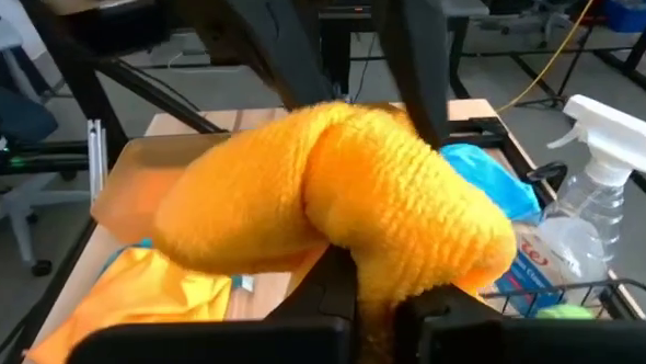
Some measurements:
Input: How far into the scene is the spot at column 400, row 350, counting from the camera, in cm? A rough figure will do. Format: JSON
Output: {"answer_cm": 7}
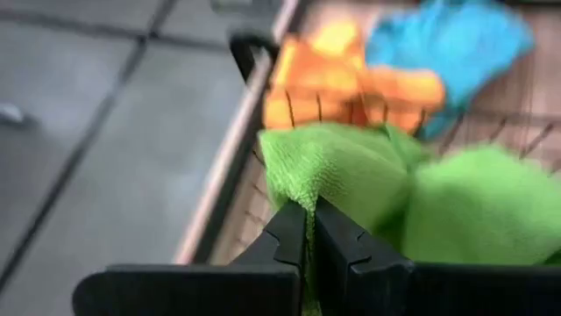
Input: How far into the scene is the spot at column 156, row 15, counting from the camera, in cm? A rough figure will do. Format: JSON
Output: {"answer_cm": 185}
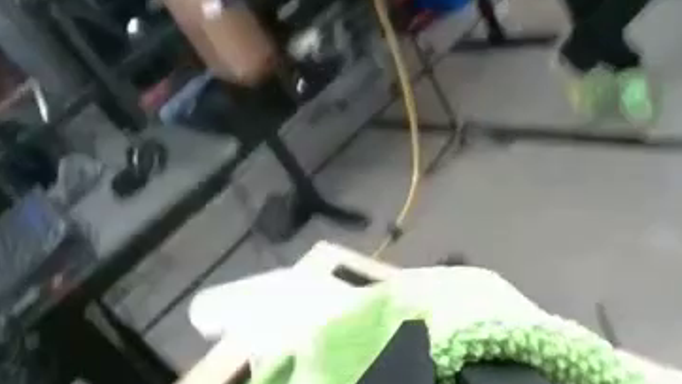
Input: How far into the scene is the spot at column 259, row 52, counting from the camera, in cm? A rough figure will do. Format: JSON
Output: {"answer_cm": 237}
